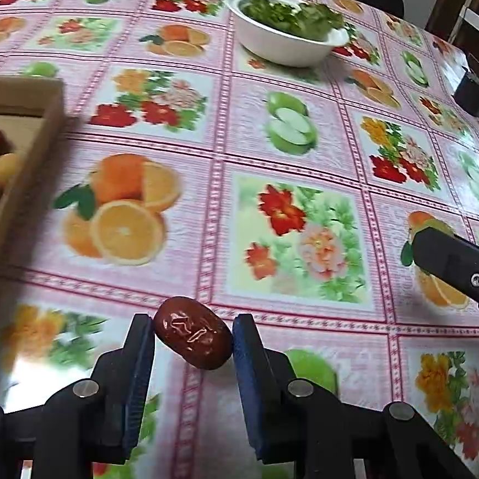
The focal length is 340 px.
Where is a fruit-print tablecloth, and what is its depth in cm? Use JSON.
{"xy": [297, 184], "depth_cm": 24.5}
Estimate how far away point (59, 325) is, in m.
0.167
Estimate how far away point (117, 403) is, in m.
0.072
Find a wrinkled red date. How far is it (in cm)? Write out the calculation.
Position in the image: (191, 341)
Edges: (160, 305), (228, 359)
Size in the image = √((228 − 160)² + (359 − 305)²) = 87 px
Actual size ≈ 3.1 cm
Depth = focal length × actual size ÷ size in the image = 340 × 3.1 ÷ 87 = 12.1 cm
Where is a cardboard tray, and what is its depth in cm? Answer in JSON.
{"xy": [27, 184], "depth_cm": 20.1}
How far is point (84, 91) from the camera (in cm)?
28.2
